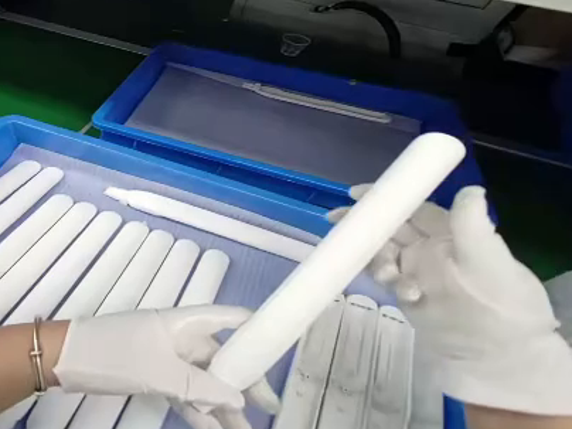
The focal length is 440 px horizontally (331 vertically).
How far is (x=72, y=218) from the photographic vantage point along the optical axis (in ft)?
1.553

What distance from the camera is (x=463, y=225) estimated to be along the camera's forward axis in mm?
331

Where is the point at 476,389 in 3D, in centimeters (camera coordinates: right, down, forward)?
(9.2, 11.8, 33.5)

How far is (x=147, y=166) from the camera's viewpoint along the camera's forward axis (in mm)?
553

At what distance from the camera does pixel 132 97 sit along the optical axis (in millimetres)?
702

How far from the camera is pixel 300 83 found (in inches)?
34.24

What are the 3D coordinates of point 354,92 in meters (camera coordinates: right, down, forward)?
(0.129, -0.301, 0.882)

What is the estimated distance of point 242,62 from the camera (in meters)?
0.828

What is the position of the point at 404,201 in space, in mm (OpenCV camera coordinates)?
(70, -15, 331)

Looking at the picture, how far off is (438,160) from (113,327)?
0.835 feet

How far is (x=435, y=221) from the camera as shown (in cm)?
37.2

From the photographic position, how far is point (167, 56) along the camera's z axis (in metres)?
0.781

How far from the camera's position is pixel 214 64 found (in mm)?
818
